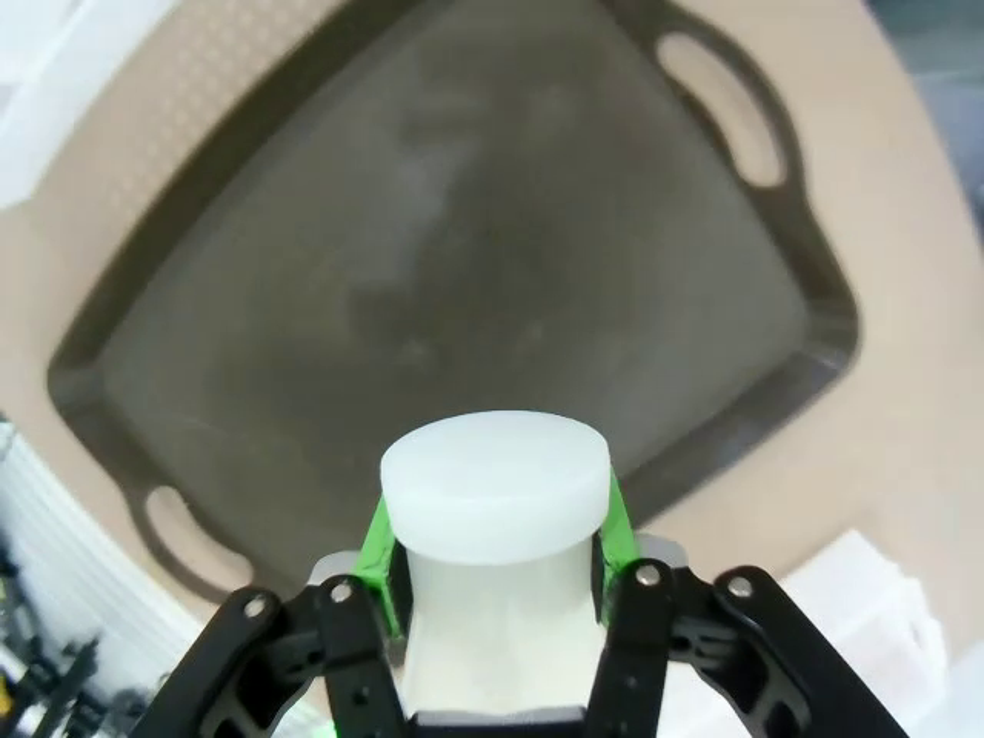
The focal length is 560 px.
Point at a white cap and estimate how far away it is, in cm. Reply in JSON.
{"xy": [483, 488], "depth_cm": 11.0}
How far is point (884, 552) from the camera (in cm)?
33.1
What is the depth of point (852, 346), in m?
0.243
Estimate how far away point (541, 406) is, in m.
0.285
